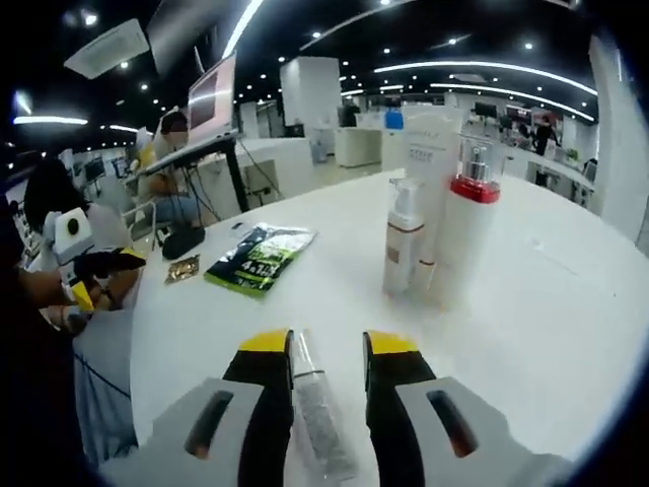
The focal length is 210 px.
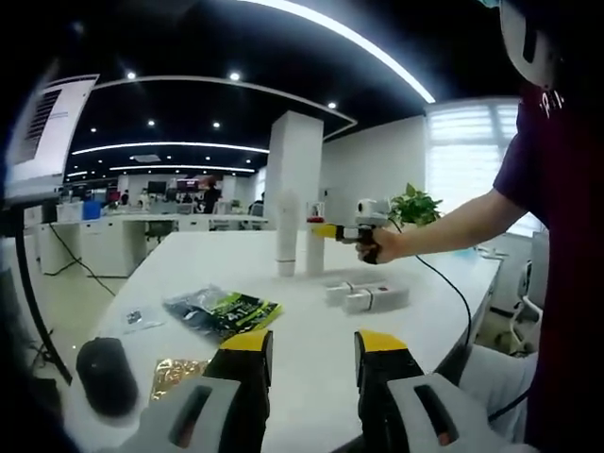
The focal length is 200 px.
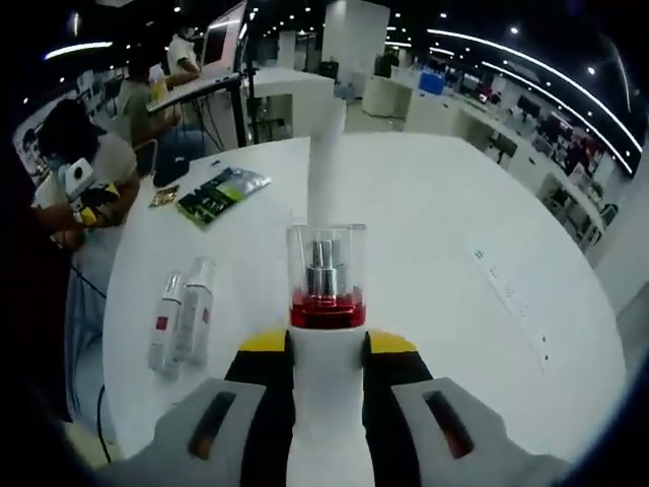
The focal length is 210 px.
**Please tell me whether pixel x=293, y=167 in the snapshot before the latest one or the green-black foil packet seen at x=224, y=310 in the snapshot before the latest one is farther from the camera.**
Pixel x=293, y=167 in the snapshot before the latest one is further away.

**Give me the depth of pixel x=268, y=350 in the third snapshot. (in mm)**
It's 82 mm away.

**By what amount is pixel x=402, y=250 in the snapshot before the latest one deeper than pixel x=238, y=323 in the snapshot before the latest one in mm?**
186 mm behind.

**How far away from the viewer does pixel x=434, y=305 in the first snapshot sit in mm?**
Its depth is about 198 mm.

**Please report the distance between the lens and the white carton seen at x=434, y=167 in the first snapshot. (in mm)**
Around 159 mm.

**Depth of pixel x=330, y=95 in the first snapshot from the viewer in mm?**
It's roughly 3915 mm from the lens.

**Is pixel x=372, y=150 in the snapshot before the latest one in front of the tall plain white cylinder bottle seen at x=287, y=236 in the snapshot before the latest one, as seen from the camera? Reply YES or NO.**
NO

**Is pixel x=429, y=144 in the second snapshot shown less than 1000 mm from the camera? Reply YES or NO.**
NO

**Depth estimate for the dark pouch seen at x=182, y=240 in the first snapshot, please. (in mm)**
Somewhere near 334 mm.

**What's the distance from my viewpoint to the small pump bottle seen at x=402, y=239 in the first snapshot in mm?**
That's 177 mm.

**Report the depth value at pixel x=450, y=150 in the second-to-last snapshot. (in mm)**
Looks like 1869 mm.

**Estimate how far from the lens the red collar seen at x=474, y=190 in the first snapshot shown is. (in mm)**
About 128 mm.

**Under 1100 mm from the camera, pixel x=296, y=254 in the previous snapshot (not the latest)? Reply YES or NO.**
YES

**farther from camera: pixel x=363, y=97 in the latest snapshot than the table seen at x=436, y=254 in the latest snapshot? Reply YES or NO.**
YES

